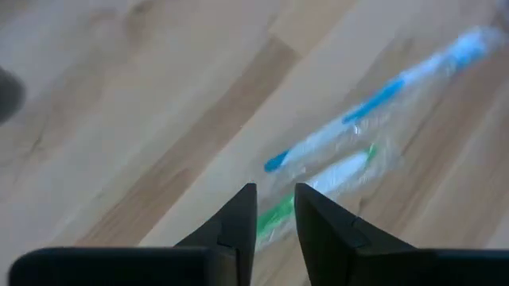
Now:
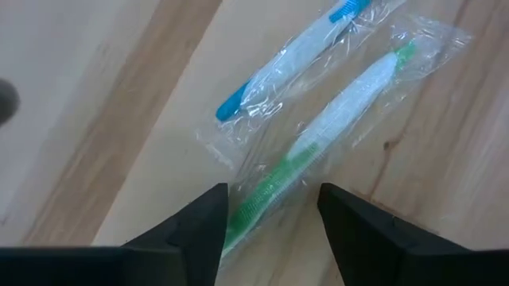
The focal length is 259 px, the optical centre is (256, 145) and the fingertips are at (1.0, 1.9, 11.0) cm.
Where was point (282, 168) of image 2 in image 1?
[284, 207]
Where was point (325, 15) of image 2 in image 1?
[341, 118]
